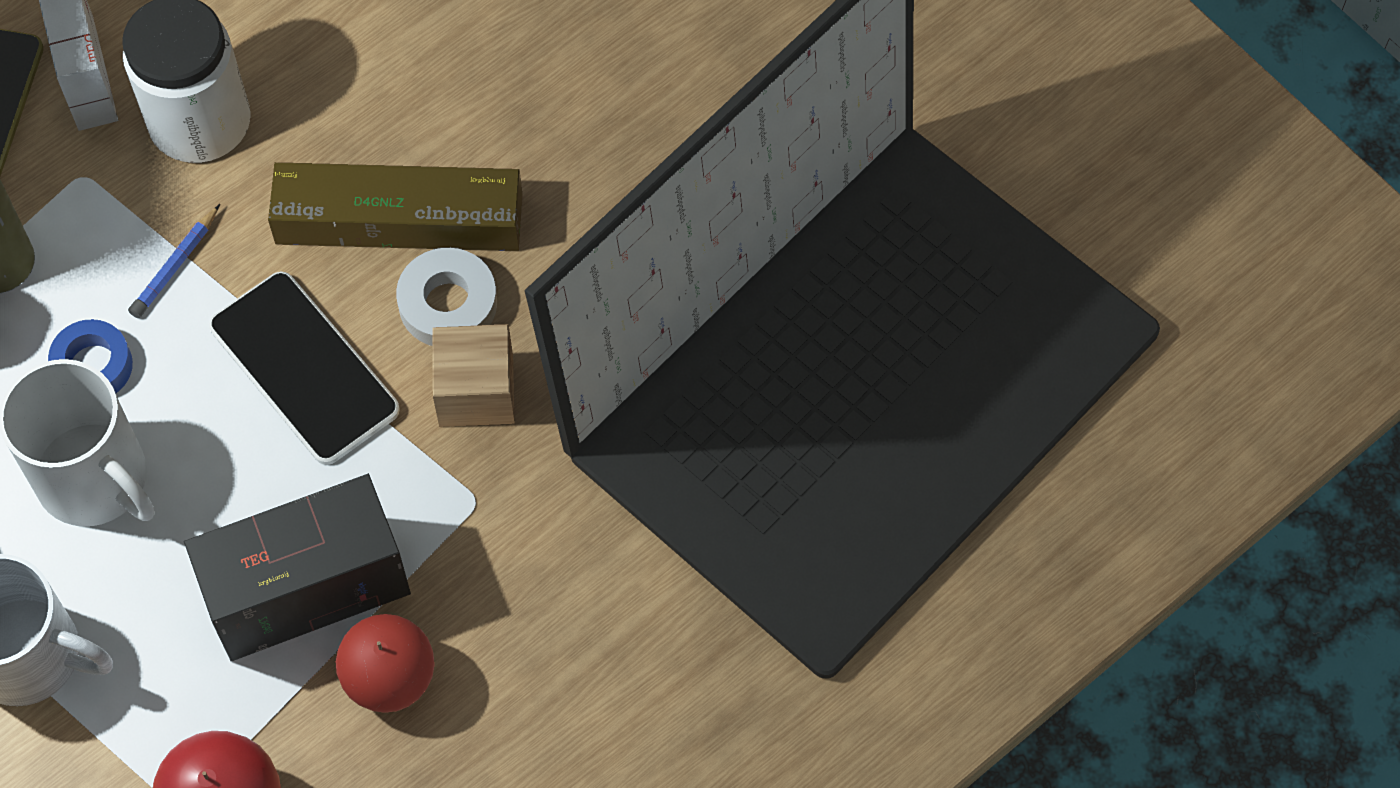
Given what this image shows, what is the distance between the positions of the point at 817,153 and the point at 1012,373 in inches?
8.11

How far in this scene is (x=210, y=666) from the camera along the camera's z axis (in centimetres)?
179.7

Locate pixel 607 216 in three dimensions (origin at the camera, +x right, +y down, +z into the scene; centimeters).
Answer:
(-5.8, -11.1, 168.2)

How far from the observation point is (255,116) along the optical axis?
197.6cm

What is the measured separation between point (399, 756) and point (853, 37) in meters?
0.564

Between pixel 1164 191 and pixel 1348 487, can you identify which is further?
pixel 1348 487

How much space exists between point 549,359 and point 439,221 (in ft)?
0.699

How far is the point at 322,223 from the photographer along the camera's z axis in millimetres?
1900

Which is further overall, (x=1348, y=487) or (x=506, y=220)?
(x=1348, y=487)

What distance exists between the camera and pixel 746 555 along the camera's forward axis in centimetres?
182.0

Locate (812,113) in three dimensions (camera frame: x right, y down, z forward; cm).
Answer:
(7.6, -18.9, 180.9)

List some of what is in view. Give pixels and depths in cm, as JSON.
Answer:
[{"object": "box", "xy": [79, 61], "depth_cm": 190.8}, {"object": "cube", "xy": [473, 375], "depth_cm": 183.1}]

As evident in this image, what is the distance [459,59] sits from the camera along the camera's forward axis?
1.997m

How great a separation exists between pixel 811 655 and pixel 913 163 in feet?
1.261

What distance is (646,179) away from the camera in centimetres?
169.3

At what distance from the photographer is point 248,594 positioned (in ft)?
5.692

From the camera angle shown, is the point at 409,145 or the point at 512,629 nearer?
the point at 512,629

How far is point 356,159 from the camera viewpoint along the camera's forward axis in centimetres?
196.1
